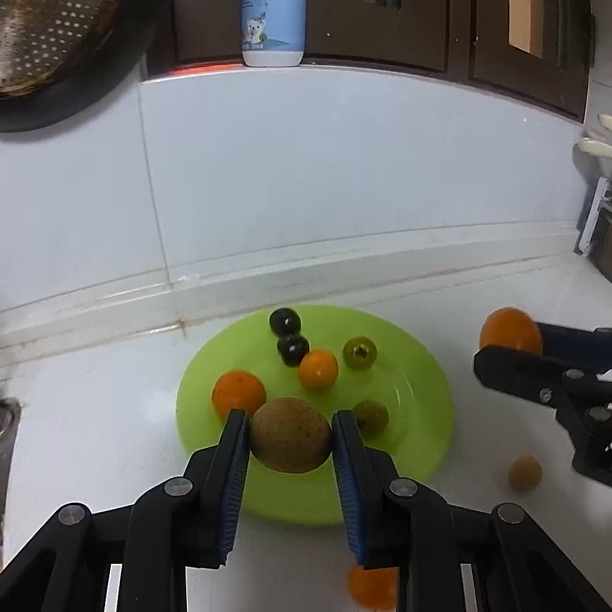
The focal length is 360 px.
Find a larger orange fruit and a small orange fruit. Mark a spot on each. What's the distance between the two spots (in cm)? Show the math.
Larger orange fruit: pixel (238, 392), depth ≈ 25.2 cm
Small orange fruit: pixel (318, 369), depth ≈ 27.8 cm
Difference in the image plane ≈ 6.0 cm
Depth difference = 27.8 − 25.2 = 2.6 cm
Distance = √(difference in the image plane² + depth difference²) = √(6.0² + 2.6²) = 6.5 cm
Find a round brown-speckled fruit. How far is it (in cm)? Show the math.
Position in the image: (289, 441)
Opposite edges: (249, 435), (330, 435)
Span in pixels = 330 − 249 = 81 px
Real span ≈ 2.5 cm
Depth = focal length × real span / span in pixels = 360 × 2.5 / 81 = 11.1 cm
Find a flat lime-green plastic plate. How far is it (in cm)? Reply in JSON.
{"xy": [417, 393], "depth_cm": 27.6}
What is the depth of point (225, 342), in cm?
31.9
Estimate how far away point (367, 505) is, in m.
0.07
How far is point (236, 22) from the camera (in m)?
0.26
